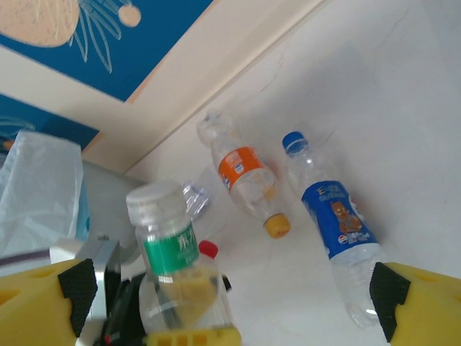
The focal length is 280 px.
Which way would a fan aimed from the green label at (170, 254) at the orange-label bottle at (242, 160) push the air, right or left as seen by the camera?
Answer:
Right.
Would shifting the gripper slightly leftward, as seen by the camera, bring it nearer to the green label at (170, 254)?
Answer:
Yes.
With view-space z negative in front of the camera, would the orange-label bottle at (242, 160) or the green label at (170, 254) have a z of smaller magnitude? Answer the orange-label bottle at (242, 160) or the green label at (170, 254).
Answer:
The green label.
